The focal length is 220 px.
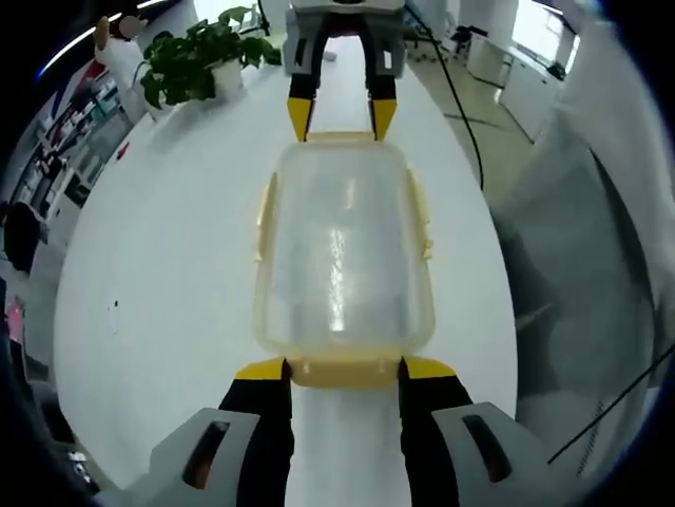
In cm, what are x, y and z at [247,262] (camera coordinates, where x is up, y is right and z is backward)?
(-0.9, -11.2, -24.6)

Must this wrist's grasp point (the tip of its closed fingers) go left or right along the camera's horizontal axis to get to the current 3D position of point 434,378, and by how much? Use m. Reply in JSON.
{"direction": "right", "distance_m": 0.041}

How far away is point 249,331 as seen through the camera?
214 mm

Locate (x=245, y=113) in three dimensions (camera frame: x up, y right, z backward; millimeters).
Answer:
(316, -219, -395)

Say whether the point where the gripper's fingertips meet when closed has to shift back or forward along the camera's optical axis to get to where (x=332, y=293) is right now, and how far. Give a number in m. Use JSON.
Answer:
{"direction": "forward", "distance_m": 0.068}

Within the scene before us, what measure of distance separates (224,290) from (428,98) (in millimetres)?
535

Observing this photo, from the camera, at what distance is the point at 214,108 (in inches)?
17.20

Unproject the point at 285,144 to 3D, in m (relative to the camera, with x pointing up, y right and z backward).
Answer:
(0.182, -0.095, -0.329)

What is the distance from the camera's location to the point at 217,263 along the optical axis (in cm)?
24.8

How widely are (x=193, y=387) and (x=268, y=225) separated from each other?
218mm

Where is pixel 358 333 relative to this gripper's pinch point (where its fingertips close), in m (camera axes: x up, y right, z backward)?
(-0.015, 0.015, -0.054)

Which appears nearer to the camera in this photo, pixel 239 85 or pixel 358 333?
pixel 358 333

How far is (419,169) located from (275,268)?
0.236 m

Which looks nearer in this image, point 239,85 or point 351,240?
point 351,240

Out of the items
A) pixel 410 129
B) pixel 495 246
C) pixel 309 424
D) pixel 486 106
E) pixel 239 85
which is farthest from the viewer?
pixel 486 106

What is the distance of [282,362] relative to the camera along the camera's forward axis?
0.099 metres

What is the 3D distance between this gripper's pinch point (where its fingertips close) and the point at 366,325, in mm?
61

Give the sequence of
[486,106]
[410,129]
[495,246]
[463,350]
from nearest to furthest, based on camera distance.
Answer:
[463,350] → [495,246] → [410,129] → [486,106]

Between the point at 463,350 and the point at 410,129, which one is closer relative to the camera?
the point at 463,350

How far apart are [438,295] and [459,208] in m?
0.124

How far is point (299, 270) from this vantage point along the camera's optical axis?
20.1 cm

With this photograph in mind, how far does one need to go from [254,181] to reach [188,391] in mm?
300

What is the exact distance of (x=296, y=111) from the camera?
0.166 metres

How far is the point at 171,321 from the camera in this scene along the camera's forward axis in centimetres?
21.8

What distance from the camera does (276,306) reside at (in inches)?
7.51

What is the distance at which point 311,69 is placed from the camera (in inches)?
5.48

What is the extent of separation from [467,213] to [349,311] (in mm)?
202
